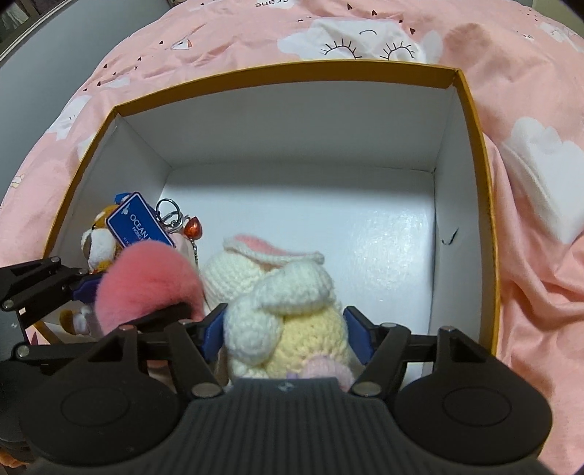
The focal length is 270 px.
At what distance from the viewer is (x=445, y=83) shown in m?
0.129

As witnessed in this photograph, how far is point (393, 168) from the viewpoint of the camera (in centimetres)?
22.9

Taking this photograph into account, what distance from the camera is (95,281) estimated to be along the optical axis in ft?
0.468

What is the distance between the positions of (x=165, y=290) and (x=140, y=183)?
17.1 cm

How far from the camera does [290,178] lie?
0.832 ft

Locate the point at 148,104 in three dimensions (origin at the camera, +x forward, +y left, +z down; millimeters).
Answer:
(201, 125, -128)

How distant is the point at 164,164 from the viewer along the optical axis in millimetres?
292

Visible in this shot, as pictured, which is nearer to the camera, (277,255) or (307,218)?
(277,255)

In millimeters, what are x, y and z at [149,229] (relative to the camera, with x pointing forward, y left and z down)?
(198, 109, -13)

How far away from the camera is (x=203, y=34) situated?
422mm

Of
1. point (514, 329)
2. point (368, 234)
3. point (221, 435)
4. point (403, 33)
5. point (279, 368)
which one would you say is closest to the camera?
point (221, 435)

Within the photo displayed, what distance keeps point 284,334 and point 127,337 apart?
0.065 meters

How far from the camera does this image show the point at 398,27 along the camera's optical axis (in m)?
0.273

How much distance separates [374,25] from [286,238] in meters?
0.335

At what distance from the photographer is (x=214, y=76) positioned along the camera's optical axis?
0.554 feet

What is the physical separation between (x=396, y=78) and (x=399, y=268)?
0.139 meters

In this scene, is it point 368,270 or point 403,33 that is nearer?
point 368,270

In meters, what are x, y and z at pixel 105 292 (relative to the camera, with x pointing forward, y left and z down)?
(0.134, 0.107, 0.027)

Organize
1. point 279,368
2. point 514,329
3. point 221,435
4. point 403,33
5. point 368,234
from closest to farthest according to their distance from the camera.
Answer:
point 221,435 < point 279,368 < point 514,329 < point 368,234 < point 403,33

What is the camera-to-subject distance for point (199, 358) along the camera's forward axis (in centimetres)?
6.9

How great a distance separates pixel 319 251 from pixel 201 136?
0.156 m

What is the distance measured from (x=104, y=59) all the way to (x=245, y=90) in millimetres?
697

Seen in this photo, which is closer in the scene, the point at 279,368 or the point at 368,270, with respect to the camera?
the point at 279,368
